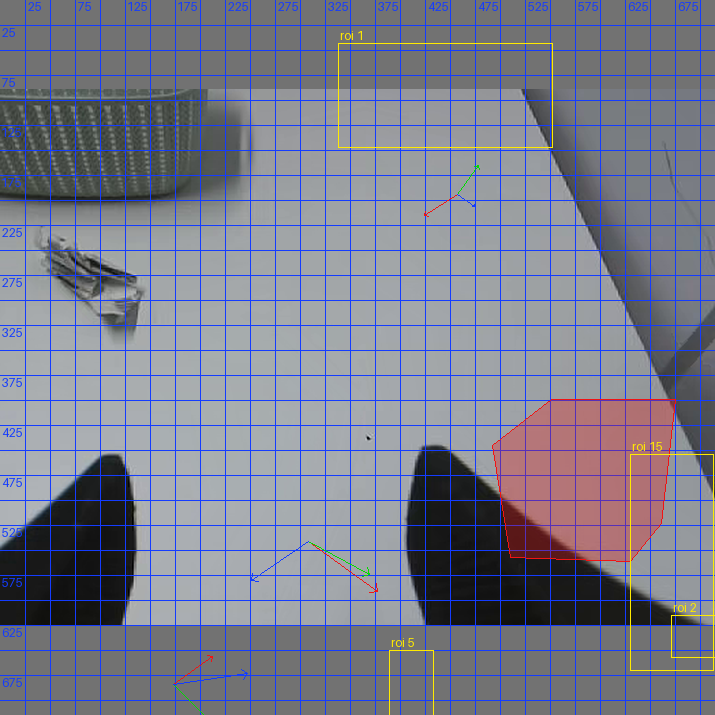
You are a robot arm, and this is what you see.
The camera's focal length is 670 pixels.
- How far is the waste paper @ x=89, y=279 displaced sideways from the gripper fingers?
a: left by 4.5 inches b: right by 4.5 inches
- a
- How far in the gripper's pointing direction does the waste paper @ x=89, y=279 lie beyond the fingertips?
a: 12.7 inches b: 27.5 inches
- a
